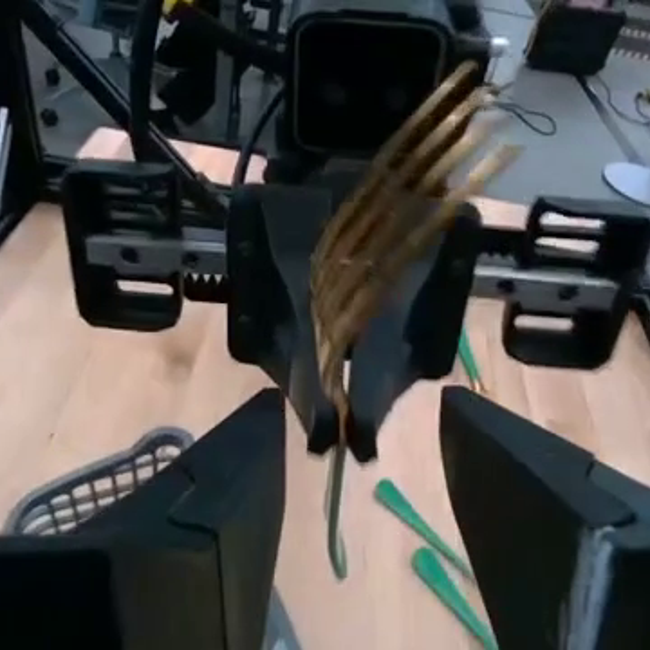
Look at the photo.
Query: What's the spacing between the jaw tips and the teal handle at <425, 560>? Roughly is fine. Tell me briefly.
Result: The distance separating the teal handle at <425, 560> from the fingertips is 36 cm.
